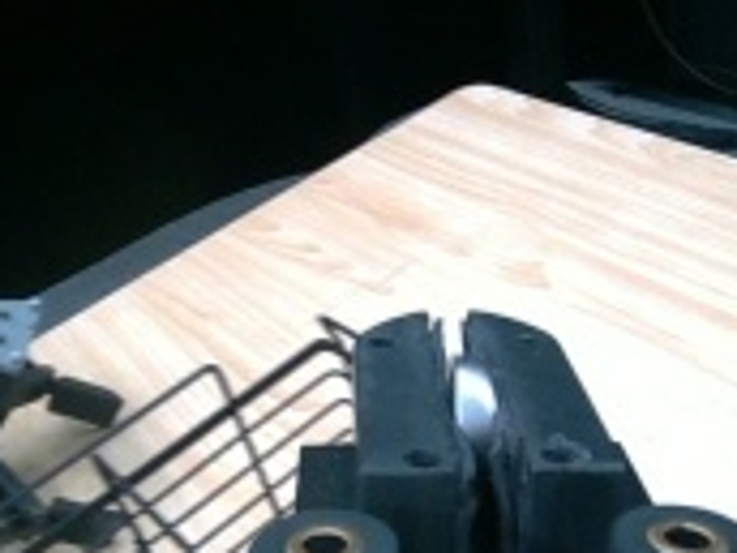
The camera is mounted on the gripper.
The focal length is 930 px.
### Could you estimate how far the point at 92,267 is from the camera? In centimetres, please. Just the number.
150.4

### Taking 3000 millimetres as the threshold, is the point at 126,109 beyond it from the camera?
no

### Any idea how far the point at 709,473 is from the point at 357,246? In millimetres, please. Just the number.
298

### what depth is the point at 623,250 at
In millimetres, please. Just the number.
587

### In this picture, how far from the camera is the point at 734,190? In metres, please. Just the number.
0.615

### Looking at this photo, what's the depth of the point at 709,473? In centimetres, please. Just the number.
43.9

